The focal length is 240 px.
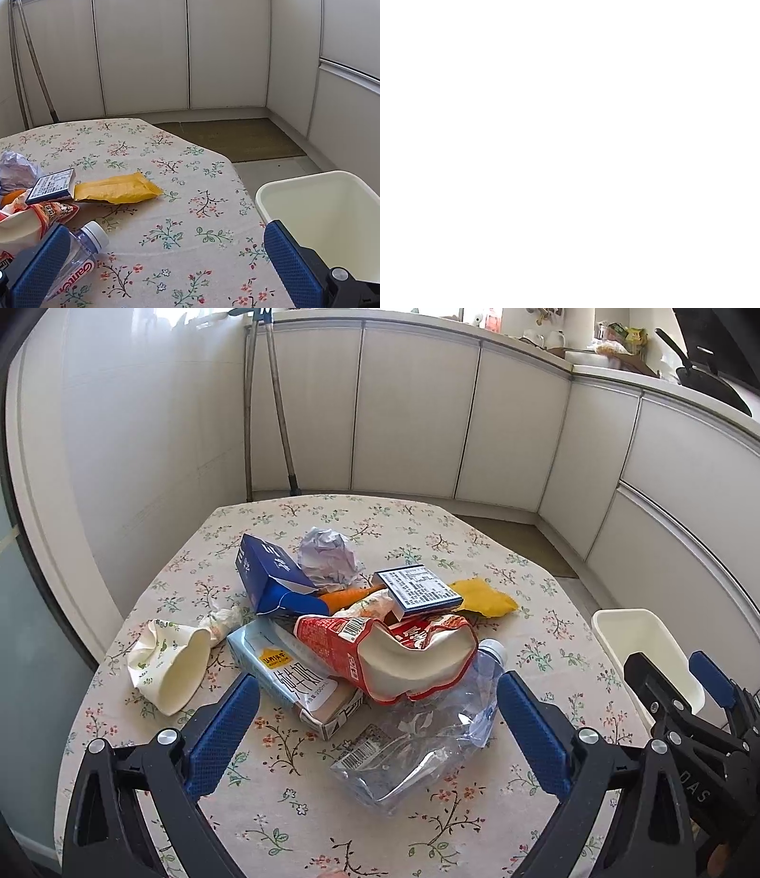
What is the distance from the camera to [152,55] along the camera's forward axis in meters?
0.937

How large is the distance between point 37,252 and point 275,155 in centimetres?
91.0

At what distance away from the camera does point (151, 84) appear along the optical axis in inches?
39.36

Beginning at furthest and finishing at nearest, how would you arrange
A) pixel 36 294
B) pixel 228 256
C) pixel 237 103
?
1. pixel 237 103
2. pixel 228 256
3. pixel 36 294

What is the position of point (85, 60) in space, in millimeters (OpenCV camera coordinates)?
(-432, -398, 890)

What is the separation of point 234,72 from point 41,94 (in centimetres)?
88.1

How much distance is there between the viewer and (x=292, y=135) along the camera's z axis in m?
0.989

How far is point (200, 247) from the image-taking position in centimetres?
24.2

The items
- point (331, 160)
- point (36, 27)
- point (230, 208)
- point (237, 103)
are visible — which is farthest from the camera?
point (237, 103)

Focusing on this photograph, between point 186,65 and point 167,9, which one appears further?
point 186,65

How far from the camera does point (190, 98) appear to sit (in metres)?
1.063

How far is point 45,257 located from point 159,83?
0.996m

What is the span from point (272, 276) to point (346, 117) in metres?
0.590

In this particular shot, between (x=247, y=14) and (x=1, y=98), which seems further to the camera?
(x=247, y=14)

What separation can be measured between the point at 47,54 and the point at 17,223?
0.946 meters

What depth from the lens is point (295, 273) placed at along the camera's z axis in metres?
0.076

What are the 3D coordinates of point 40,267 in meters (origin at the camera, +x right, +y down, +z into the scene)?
(-0.054, 0.042, 0.069)

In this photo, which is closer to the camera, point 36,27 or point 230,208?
point 230,208

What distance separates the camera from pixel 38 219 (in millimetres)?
174

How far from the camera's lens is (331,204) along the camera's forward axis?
36.6 cm

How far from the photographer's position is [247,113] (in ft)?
3.798

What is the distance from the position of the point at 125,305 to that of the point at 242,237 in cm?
14.3

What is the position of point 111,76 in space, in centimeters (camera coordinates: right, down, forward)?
(-33.1, -33.1, 94.9)
